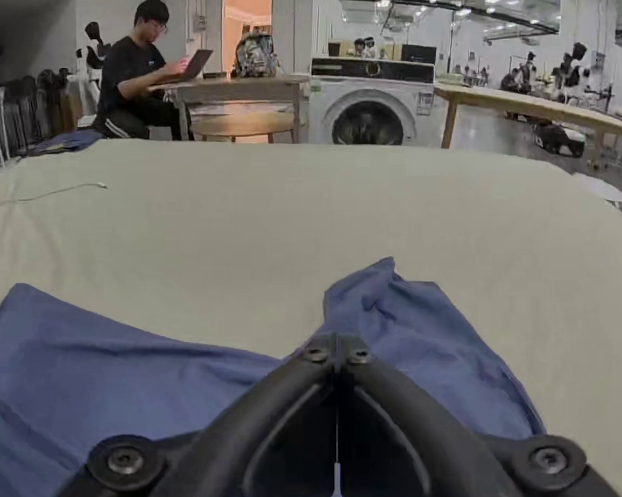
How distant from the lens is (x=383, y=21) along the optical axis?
20.788 ft

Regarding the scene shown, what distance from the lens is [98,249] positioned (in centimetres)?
43.3

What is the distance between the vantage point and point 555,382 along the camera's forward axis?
0.236 m

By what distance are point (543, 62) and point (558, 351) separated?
24.622 ft

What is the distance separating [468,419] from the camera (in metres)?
0.223

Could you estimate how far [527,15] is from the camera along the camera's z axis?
4.898 m

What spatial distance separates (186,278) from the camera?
0.394m

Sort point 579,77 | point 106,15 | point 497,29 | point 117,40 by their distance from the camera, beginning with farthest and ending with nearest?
point 497,29 → point 117,40 → point 106,15 → point 579,77

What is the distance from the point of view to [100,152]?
0.861 m

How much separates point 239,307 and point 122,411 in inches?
7.05

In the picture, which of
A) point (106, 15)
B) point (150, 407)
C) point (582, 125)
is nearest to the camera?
point (150, 407)

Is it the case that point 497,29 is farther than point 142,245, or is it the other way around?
point 497,29

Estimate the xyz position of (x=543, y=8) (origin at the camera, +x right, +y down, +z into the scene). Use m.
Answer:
(5.919, -5.905, 4.492)

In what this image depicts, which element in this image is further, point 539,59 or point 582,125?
point 539,59

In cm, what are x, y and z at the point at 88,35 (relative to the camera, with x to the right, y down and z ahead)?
(-282.9, -242.5, 245.7)

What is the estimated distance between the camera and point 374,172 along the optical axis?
2.344ft

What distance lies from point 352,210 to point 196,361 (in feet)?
1.232

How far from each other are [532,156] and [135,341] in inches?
173.63

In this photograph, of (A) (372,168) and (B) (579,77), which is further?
(B) (579,77)

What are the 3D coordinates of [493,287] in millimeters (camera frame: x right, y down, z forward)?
(244, 61, 366)

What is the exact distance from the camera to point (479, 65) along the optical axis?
6124mm

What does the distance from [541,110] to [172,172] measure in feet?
5.377

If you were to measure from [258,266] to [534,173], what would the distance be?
850 mm
